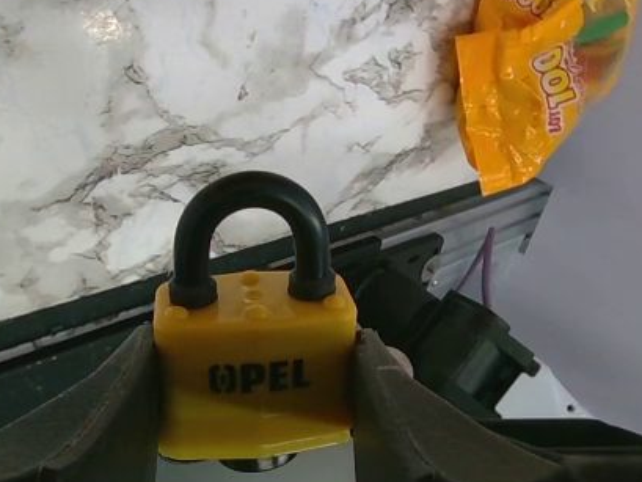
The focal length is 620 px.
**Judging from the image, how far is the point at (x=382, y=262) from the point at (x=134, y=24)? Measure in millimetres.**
Straight line: 312 mm.

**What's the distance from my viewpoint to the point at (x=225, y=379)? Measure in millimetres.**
Depth: 128 mm.

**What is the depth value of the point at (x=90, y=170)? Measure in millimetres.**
296 mm, roughly.

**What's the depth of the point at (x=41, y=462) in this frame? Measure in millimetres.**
About 67 mm.

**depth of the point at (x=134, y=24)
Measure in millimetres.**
The point at (x=134, y=24) sits about 276 mm away.

